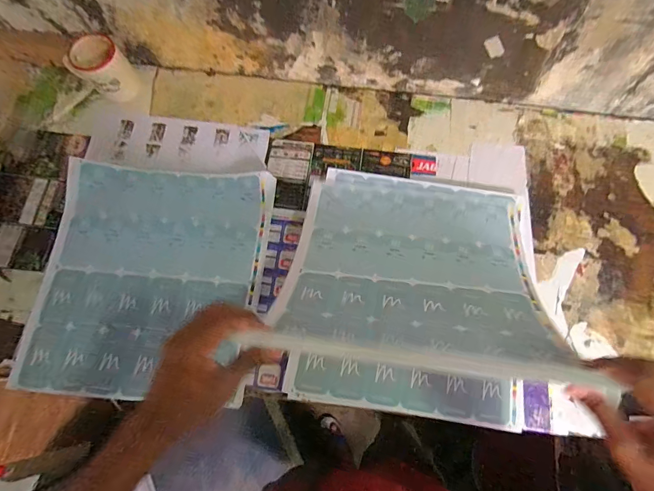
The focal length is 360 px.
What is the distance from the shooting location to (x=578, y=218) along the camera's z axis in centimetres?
61.2

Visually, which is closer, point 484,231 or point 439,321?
point 439,321

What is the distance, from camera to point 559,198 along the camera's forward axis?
62.9 cm

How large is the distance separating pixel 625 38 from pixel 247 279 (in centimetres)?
74.6

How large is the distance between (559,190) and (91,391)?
2.856 feet

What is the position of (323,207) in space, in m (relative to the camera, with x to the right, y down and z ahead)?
(-0.003, -0.065, 0.622)

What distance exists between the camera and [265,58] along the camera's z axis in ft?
2.40

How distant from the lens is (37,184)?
72.9cm

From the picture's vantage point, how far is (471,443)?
2.626 feet

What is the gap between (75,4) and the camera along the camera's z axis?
0.70 metres

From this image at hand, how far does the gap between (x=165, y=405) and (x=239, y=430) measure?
936mm

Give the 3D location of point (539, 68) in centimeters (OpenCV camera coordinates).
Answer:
(39.6, -32.7, 63.8)

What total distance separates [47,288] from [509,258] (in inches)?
30.25

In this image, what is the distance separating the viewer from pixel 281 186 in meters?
0.69

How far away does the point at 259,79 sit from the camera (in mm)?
778

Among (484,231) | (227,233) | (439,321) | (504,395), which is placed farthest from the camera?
(227,233)

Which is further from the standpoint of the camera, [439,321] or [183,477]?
[183,477]

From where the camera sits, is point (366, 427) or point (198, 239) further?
point (366, 427)

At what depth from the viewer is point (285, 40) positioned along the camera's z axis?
0.69 meters

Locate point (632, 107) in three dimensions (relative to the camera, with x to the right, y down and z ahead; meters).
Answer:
(0.624, -0.281, 0.678)

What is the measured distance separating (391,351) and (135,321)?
46.3cm

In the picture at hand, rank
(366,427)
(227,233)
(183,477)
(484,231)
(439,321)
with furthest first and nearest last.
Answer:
(366,427) → (183,477) → (227,233) → (484,231) → (439,321)

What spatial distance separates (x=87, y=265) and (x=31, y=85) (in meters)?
0.42
